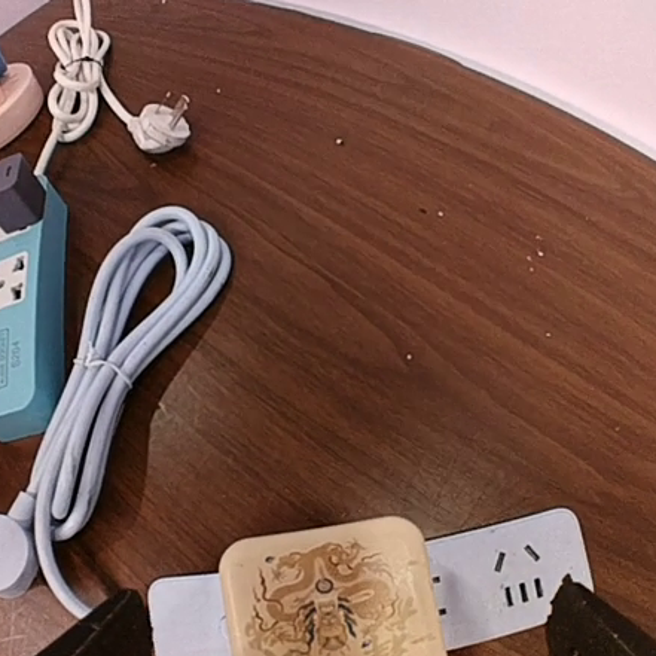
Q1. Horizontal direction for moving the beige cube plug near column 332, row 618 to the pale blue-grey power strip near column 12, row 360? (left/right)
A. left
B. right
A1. A. left

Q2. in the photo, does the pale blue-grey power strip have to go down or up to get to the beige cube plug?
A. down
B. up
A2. A. down

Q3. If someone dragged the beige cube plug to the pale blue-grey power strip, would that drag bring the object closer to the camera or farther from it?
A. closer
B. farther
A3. B. farther

